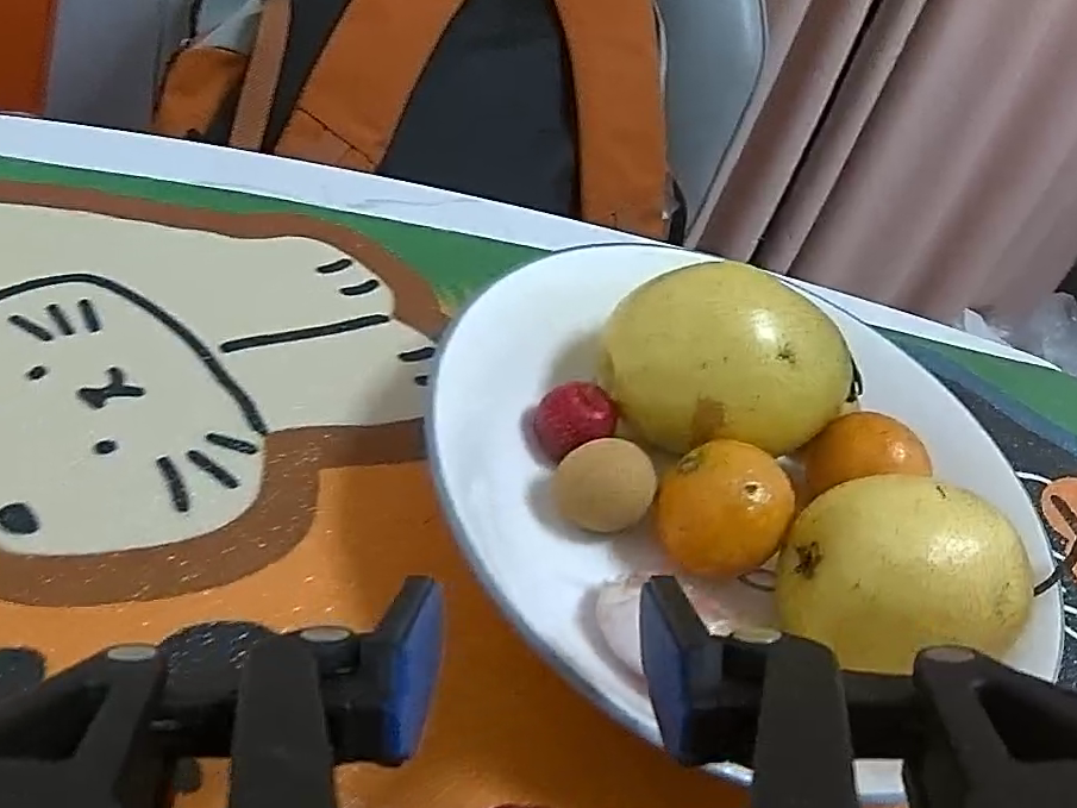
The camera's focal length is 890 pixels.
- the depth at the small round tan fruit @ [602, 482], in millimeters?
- 242 mm
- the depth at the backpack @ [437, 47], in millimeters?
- 561 mm
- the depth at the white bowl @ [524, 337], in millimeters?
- 268 mm
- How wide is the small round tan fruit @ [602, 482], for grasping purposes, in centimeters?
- 2.8 cm
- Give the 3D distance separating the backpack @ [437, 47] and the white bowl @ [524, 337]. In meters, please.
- 0.368 m
